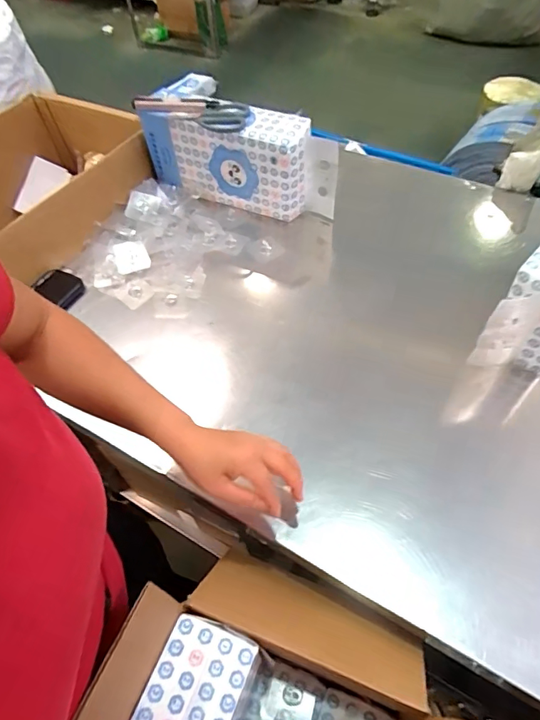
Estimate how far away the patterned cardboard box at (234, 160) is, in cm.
86.9
